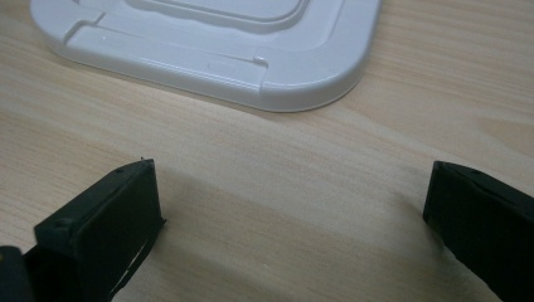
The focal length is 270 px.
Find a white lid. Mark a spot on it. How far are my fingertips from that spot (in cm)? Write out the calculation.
Where the fingertips would meet: at (288, 166), depth ≈ 11.2 cm
White lid: at (270, 54), depth ≈ 11.6 cm
Ahead = object depth - fingertip depth = 11.6 - 11.2 = 0.4 cm
Right of the fingertips ≈ -0.7 cm
Down from the fingertips ≈ -4.7 cm
Distance = √(ahead² + right² + down²) = √(0.4² + (-0.7)² + (-4.7)²) = 4.8 cm
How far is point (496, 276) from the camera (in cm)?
6.4
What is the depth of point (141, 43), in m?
0.123
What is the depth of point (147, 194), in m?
0.074
